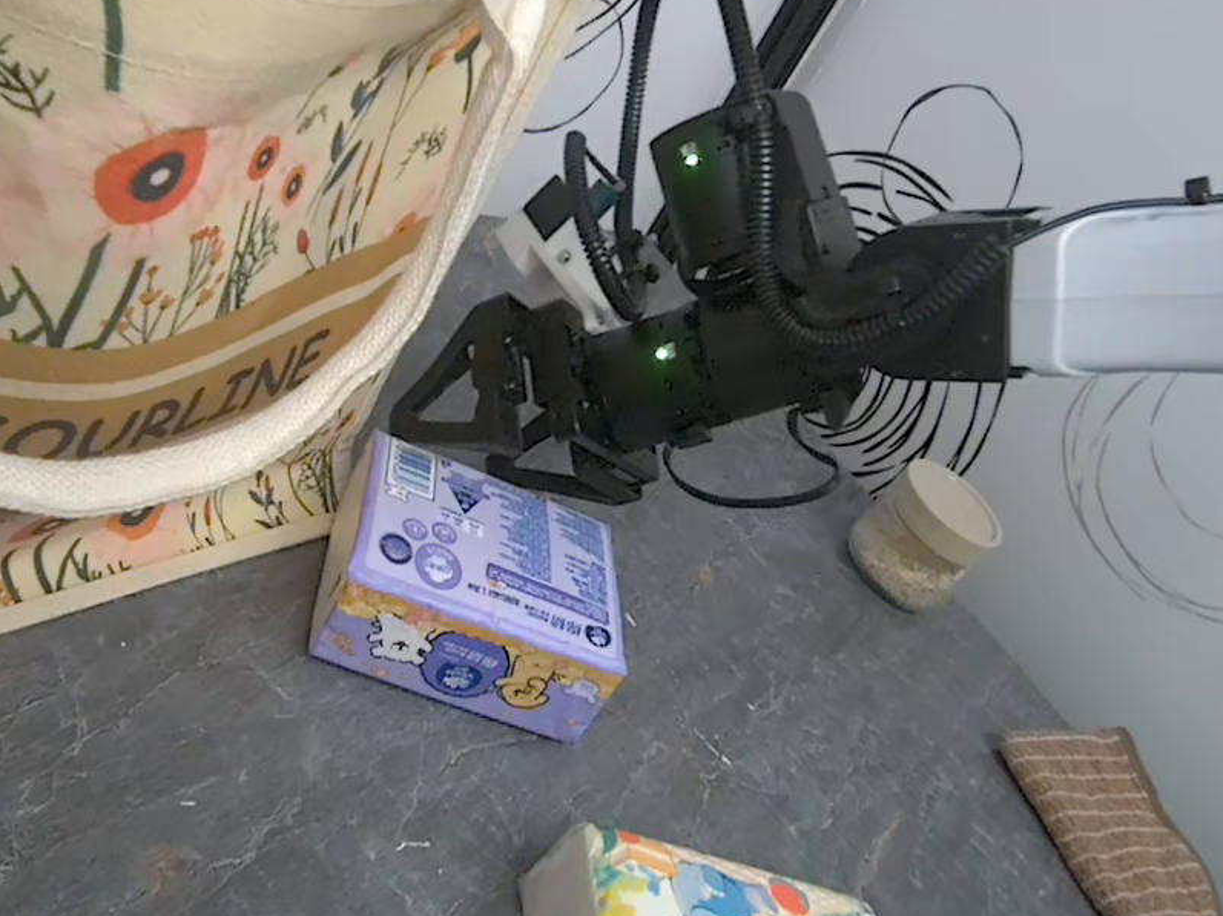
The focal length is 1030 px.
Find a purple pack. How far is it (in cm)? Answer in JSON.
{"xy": [471, 600], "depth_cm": 45.3}
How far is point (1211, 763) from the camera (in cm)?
72.1
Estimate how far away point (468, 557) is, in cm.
46.9
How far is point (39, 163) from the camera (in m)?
0.24
